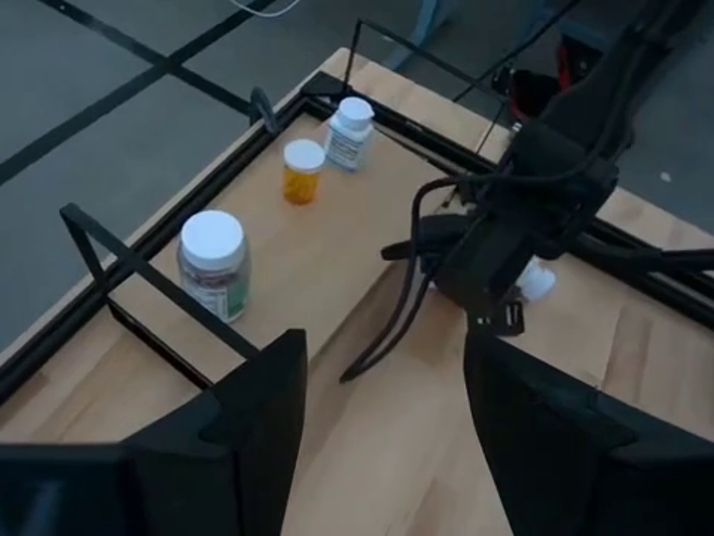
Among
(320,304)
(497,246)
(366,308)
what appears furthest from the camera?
(366,308)

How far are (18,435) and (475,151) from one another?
0.68 metres

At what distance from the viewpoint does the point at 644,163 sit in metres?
2.20

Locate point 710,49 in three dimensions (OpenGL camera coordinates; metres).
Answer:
(2.139, 1.321, -2.939)

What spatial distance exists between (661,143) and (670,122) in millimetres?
210

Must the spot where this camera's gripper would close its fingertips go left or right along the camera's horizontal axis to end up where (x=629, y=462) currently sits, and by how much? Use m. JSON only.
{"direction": "right", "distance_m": 0.024}

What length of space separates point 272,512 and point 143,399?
44.1 cm

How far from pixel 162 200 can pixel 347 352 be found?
1.30 meters

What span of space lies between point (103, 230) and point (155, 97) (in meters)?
1.77

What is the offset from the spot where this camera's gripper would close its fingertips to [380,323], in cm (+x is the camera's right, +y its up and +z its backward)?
(1.8, -4.5, -45.1)

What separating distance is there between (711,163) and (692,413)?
2243 millimetres

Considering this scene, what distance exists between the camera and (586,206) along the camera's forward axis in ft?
1.16

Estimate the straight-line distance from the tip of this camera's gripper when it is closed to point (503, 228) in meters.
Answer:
0.28

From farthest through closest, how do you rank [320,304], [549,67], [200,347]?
1. [549,67]
2. [320,304]
3. [200,347]

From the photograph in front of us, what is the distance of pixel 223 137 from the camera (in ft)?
6.03

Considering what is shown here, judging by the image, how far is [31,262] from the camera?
1.40 meters

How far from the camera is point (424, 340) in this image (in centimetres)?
56.1

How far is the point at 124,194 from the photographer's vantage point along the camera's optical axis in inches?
63.08

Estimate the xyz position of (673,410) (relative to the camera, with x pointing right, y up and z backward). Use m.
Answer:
(0.380, -0.171, -0.579)

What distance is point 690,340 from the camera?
0.64 metres

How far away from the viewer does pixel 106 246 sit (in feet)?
1.11

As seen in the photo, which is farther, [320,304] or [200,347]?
[320,304]

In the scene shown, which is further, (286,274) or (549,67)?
(549,67)

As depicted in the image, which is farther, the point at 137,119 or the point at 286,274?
the point at 137,119

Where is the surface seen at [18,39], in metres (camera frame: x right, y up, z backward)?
(-1.369, 0.923, -1.907)

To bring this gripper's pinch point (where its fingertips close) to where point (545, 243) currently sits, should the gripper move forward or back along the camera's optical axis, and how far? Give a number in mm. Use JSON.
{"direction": "forward", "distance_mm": 263}

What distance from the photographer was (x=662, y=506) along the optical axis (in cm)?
5.0
